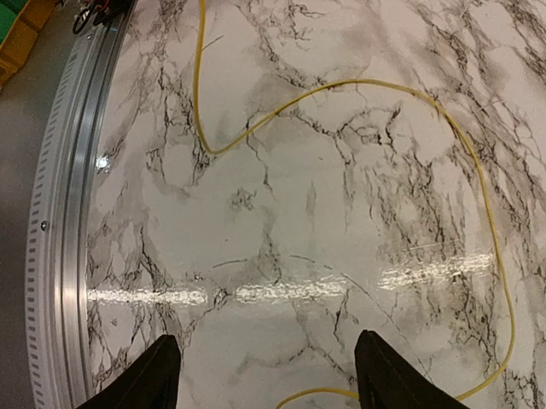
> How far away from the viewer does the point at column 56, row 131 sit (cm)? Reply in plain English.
Looking through the camera, the point at column 56, row 131 is about 28.7 cm away.
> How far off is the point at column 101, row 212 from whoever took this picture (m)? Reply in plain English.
The range from the camera to the point at column 101, row 212 is 0.219 m.
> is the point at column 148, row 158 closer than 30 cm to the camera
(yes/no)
Yes.
